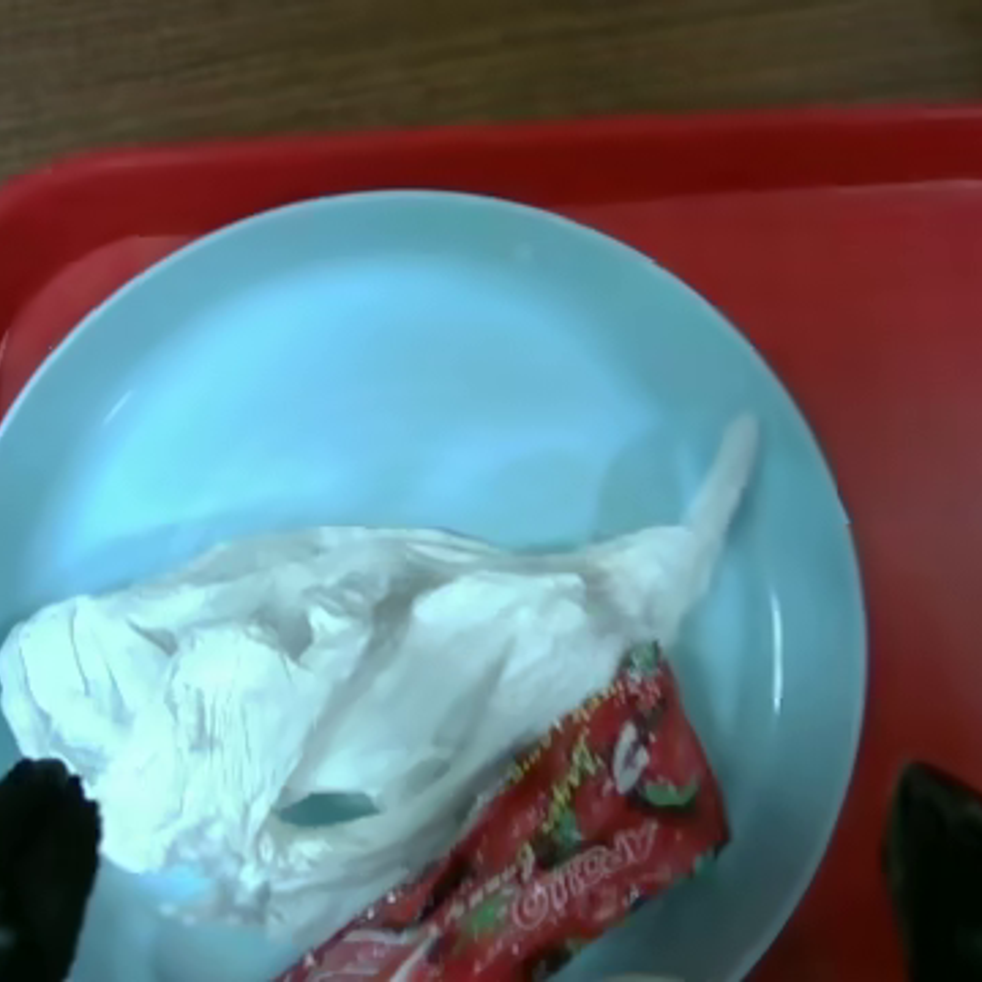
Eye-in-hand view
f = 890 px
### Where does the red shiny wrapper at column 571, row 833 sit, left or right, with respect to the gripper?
Right

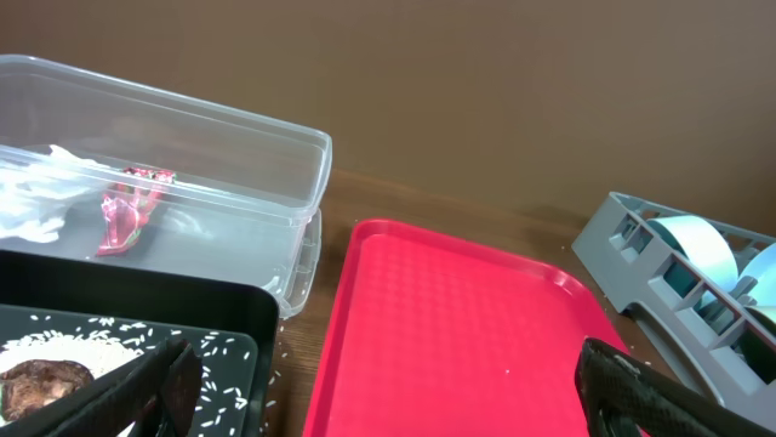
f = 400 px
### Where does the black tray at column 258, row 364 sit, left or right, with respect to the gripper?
Left

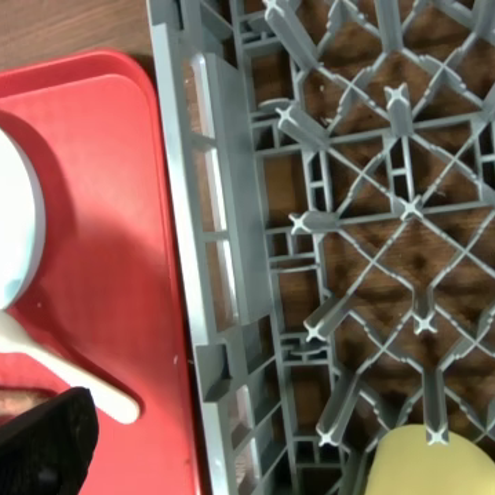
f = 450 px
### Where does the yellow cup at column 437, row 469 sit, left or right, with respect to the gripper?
Right

